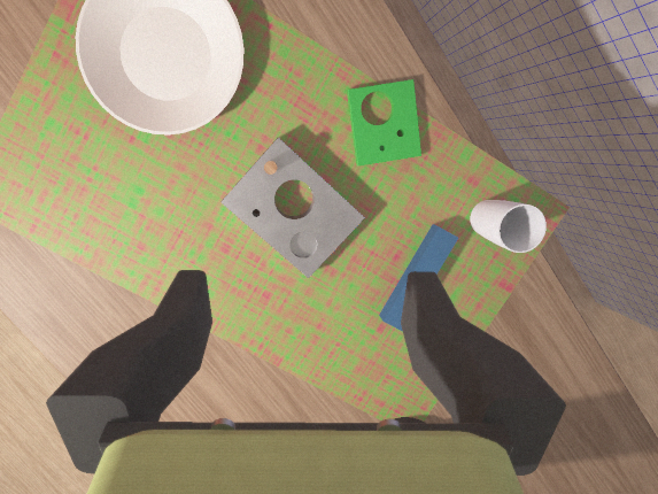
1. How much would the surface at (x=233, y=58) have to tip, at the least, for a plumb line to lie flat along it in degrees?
57
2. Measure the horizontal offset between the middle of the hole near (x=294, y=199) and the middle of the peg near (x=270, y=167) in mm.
40
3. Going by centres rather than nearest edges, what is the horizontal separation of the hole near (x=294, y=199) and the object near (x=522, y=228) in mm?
216
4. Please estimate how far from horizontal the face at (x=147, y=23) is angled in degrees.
0
